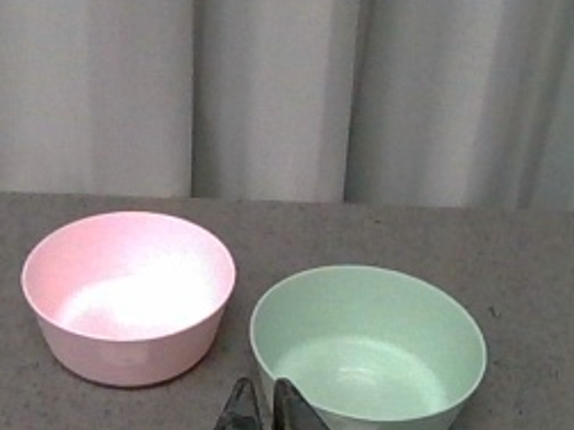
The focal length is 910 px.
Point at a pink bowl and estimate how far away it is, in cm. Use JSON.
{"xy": [126, 290], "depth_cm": 56.7}
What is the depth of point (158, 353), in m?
0.479
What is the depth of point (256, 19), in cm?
61.3
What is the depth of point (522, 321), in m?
0.551
